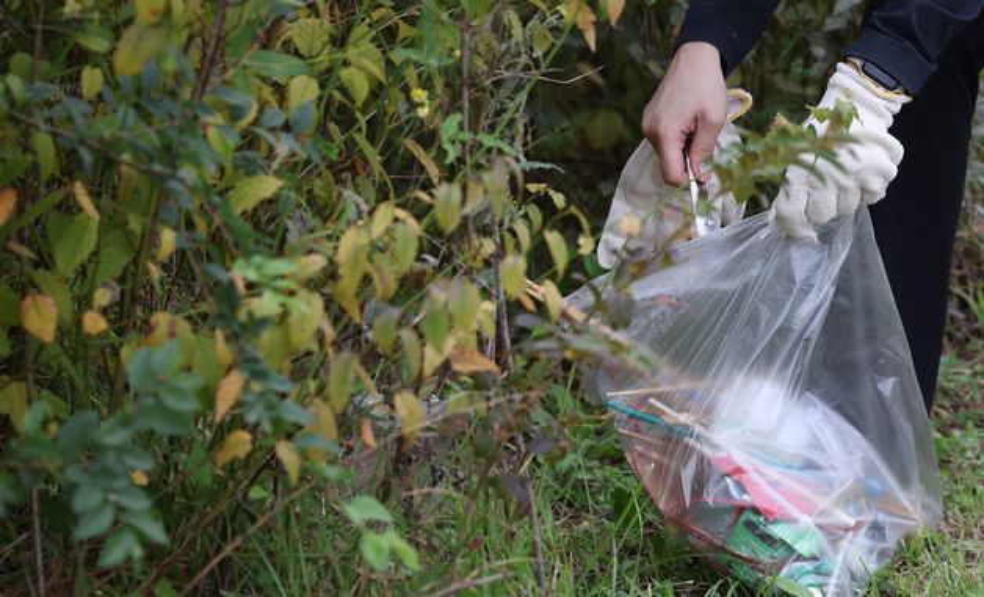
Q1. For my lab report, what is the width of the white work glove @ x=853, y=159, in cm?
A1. 9.5 cm

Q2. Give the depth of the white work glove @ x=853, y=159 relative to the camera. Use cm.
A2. 188.0 cm

